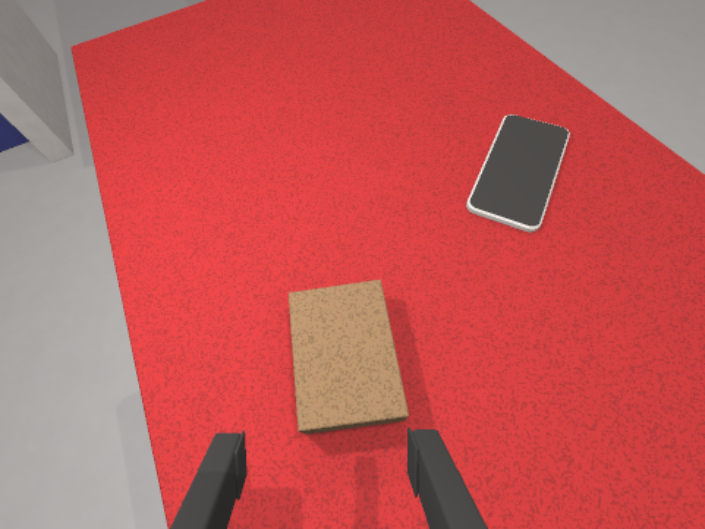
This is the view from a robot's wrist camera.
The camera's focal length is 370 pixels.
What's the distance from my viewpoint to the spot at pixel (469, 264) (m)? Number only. 0.357
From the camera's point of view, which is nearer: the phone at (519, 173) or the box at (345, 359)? box
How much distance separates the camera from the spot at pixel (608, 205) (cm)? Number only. 38.2
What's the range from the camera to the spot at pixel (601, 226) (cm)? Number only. 37.2
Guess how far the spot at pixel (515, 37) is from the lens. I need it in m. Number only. 0.512
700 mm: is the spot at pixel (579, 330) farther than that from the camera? no
